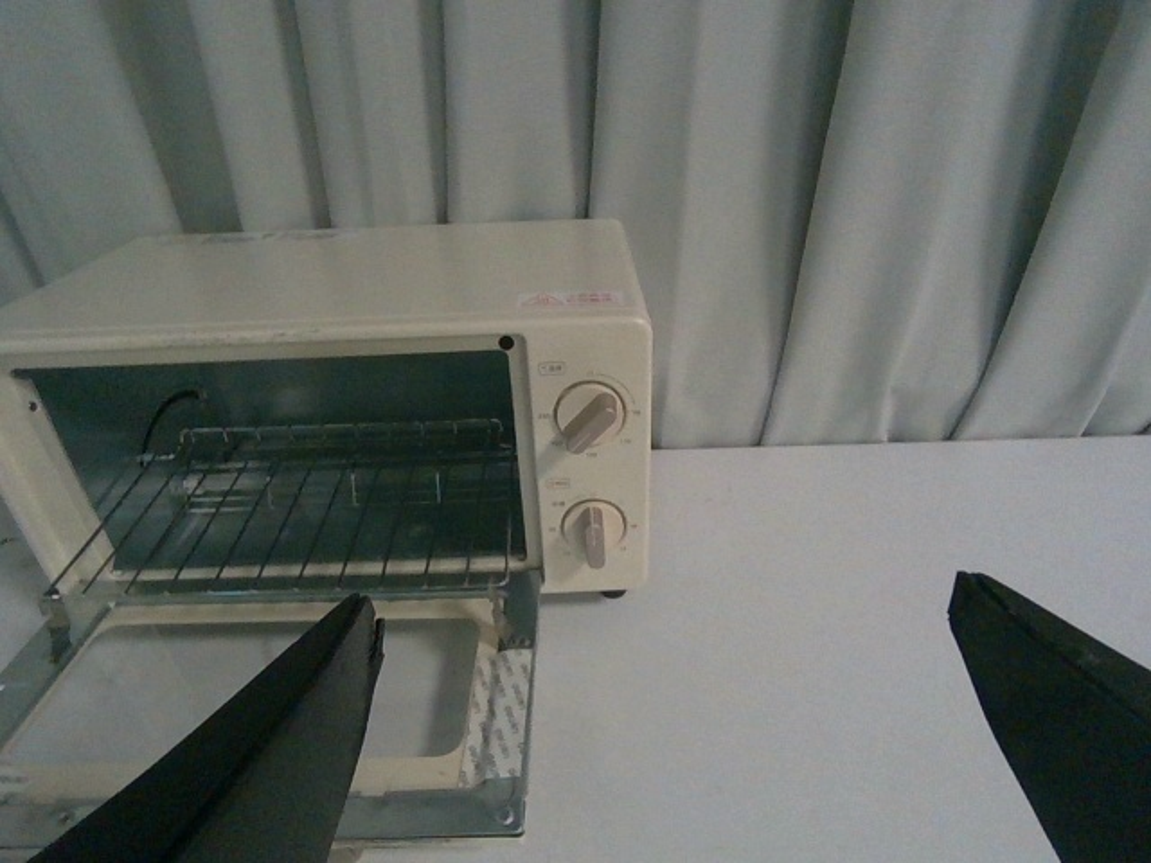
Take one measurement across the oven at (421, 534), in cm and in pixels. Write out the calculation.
Real size ≈ 35.6 cm
Endpoints: (30, 549), (647, 526)
Size in the image = sqrt((647 - 30)^2 + (549 - 526)^2) = 617 px
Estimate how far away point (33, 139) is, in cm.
48.1
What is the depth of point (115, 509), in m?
0.432
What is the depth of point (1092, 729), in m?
0.076
